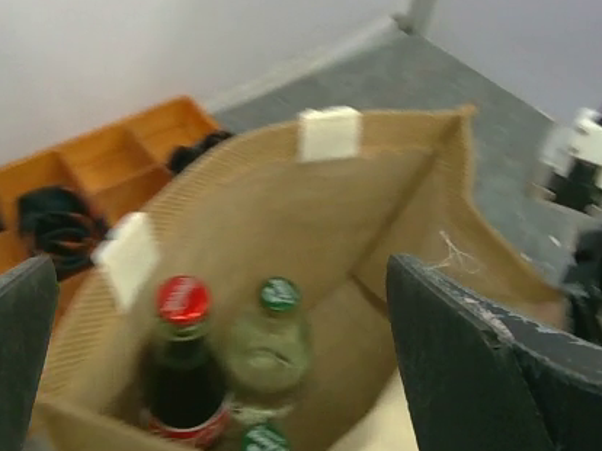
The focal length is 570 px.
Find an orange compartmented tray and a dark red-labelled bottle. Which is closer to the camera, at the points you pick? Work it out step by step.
Orange compartmented tray: pixel (117, 163), depth ≈ 66.5 cm
Dark red-labelled bottle: pixel (186, 405), depth ≈ 31.3 cm
Depths: 31.3 < 66.5
Closer to the camera: dark red-labelled bottle
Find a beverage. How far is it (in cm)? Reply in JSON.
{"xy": [268, 352], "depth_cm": 38.5}
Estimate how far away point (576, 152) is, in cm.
24.1
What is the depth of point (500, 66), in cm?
84.3
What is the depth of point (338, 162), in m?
0.372
